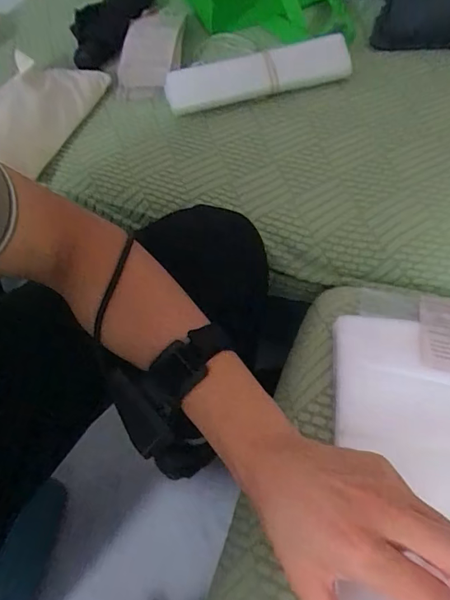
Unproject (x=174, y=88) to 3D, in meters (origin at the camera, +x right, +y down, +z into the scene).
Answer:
(-0.073, -0.305, 0.640)

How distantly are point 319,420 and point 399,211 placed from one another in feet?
0.852

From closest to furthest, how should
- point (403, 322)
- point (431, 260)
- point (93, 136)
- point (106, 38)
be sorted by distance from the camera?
point (403, 322)
point (431, 260)
point (93, 136)
point (106, 38)

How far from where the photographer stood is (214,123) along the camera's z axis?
0.609 m

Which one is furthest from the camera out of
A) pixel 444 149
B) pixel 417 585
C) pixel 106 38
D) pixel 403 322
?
pixel 106 38

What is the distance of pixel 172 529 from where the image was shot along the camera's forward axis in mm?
763

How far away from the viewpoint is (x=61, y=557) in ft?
2.415

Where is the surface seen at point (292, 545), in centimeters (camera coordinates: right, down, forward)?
(4.3, 15.5, 28.2)

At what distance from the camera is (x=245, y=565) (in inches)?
13.56

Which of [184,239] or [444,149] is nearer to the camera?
[444,149]

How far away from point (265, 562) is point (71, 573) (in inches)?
21.04

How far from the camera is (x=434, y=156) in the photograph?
1.724 feet

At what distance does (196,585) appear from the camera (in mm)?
720

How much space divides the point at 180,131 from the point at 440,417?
1.560 feet

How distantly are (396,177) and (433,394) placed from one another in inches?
10.67

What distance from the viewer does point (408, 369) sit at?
38.0cm

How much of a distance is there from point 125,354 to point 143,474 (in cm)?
50.7

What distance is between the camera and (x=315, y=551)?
0.272m

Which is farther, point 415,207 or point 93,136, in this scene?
point 93,136

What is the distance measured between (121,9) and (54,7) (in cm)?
11.8

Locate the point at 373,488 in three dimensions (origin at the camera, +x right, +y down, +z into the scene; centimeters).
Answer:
(9.3, 11.8, 28.0)

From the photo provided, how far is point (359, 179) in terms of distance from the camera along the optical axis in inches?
20.78

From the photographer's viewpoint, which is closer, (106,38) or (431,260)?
(431,260)
